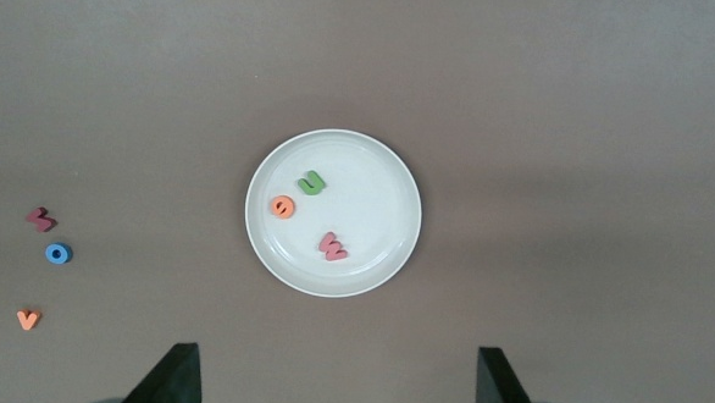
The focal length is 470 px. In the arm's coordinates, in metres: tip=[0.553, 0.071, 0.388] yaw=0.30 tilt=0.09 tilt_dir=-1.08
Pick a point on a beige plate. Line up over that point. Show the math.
Beige plate: at (373, 197)
Going straight down, the gripper lands at: (355, 168)
Gap right in the picture ≈ 0.022 m
Gap up in the picture ≈ -0.034 m
Picture right, in the arm's axes = (cos(yaw), sin(yaw)) = (cos(0.30), sin(0.30)) = (0.955, 0.296)
Picture up, in the arm's axes = (-sin(yaw), cos(yaw)) = (-0.296, 0.955)
Move = gap right · picture right + gap up · picture up = 0.022 · (0.955, 0.296) + (-0.034) · (-0.296, 0.955) = (0.031, -0.026) m
New position = tip + move = (0.553, 0.071) + (0.031, -0.026) = (0.584, 0.045) m
Distance to move = √(0.031² + (-0.026)²) = 0.040 m
Lined up before moving (within 0.02 m)? 0.040 ≥ 0.02, so no
